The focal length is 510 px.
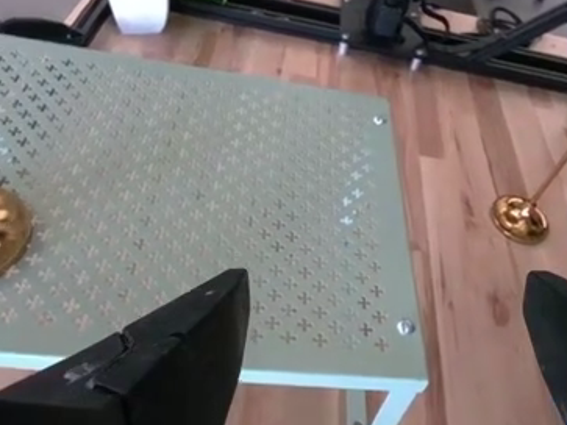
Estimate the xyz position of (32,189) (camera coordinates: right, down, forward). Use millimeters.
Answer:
(-137, -12, 295)

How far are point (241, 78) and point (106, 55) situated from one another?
0.096 metres

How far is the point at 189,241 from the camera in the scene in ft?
0.933

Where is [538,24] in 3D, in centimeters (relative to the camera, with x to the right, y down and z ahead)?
(35.6, -26.4, 67.0)

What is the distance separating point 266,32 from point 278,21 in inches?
0.94

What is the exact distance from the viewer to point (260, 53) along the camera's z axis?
2.248 feet

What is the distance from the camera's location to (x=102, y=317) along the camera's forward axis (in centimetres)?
24.9

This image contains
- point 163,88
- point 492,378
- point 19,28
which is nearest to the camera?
point 163,88

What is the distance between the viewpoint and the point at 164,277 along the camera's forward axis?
0.881 ft

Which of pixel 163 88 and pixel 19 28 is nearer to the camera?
pixel 163 88

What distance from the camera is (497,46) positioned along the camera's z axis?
0.705 meters

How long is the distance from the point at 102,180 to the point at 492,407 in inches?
13.40

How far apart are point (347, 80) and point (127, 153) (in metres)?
0.421

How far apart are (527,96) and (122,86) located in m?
0.594

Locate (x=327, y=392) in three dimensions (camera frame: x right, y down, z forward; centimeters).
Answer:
(3.5, 14.1, 39.2)

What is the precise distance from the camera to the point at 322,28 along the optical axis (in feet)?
2.351

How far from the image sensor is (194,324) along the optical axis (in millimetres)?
79

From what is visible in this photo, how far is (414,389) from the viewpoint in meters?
0.251

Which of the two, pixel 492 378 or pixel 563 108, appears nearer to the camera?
pixel 492 378

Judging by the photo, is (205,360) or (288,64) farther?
(288,64)

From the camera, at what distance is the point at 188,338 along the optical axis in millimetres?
76

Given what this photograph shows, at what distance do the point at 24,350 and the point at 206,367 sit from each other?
0.185 meters

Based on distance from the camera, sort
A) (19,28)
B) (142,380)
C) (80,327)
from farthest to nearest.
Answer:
1. (19,28)
2. (80,327)
3. (142,380)
